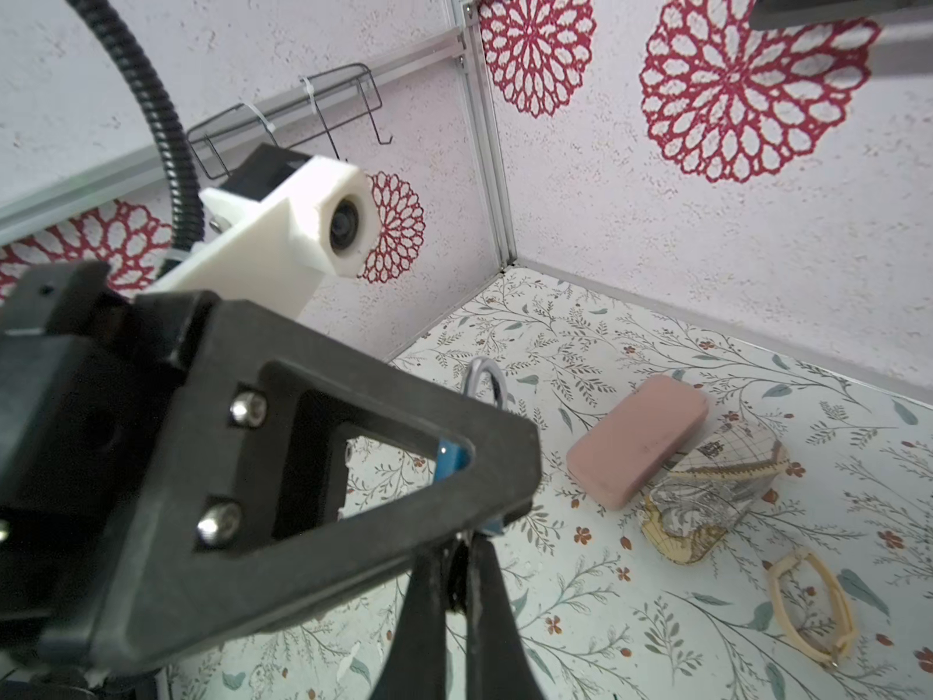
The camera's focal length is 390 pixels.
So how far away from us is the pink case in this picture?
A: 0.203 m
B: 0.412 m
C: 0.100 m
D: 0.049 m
B
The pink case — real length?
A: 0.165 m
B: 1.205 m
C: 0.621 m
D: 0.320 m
A
